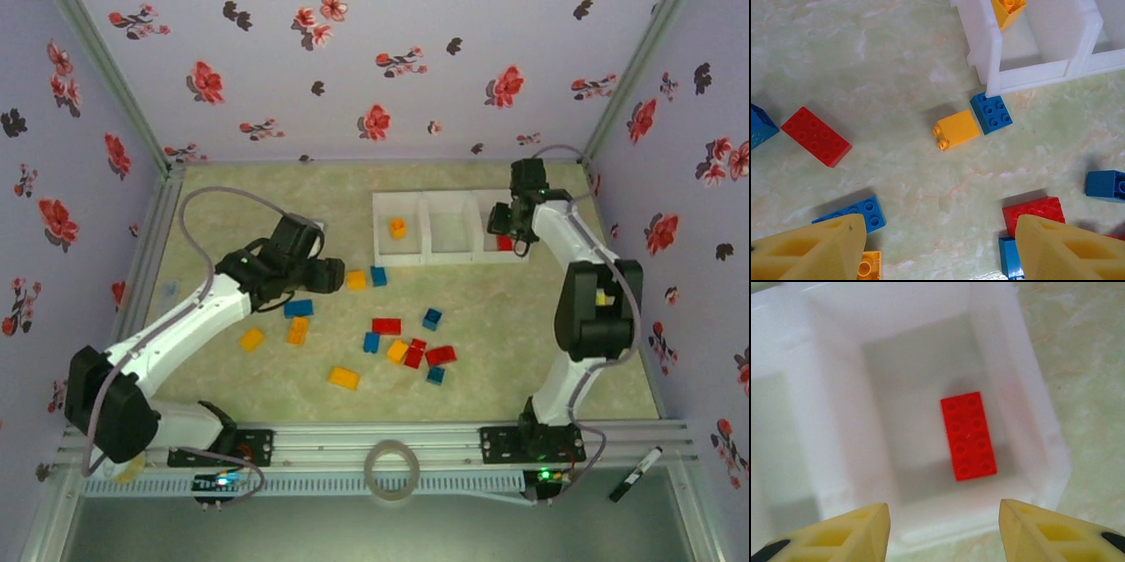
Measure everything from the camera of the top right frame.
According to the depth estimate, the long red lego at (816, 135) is 23.4 cm from the camera.
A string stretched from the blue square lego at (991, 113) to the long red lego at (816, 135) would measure 19.2 cm.
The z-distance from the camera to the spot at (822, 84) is 26.6 cm.
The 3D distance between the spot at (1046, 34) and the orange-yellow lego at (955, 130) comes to 18.7 cm.
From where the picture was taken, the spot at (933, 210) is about 25.9 cm away.
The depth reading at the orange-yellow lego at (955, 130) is 24.8 cm.
